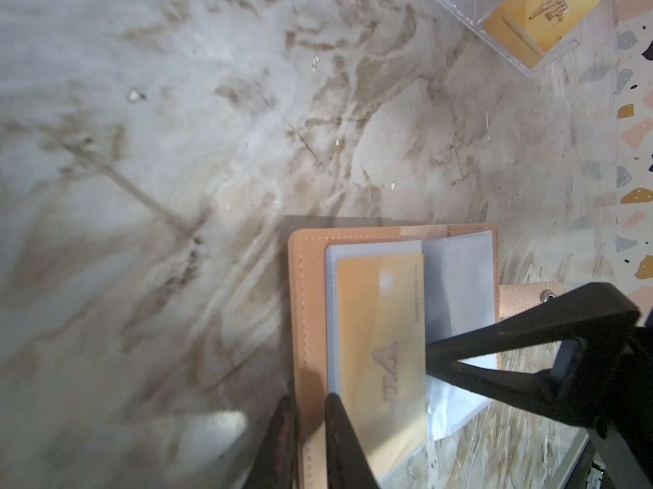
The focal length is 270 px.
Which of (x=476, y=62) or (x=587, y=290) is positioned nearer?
(x=587, y=290)

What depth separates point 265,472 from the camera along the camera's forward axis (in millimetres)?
62

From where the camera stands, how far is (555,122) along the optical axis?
0.29 m

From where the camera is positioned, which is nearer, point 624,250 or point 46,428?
point 46,428

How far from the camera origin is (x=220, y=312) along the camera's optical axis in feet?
0.27

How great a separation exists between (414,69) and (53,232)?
158mm

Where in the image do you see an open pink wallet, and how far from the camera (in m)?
[307, 322], 0.093 m

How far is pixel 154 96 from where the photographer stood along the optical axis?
72 millimetres

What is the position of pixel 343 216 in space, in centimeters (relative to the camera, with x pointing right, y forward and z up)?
(0.6, 11.3, 1.0)

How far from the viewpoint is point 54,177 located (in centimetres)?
5.9

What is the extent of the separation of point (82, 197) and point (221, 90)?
4.7 cm

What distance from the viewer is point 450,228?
0.517 ft

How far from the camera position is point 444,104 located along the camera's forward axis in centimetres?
16.2

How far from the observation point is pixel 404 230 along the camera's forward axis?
0.421ft

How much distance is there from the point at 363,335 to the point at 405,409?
4.3 centimetres

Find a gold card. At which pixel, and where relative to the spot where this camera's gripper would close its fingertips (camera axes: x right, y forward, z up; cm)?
(378,338), offset (2.6, 1.6, 1.8)

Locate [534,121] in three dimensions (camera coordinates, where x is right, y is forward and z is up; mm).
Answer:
(178, 253, 99)

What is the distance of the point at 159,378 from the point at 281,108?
8.7cm

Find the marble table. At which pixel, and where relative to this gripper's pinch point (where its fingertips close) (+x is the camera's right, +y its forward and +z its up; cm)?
[177, 169], offset (-3.6, -1.8, 7.3)

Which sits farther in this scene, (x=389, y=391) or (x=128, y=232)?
(x=389, y=391)
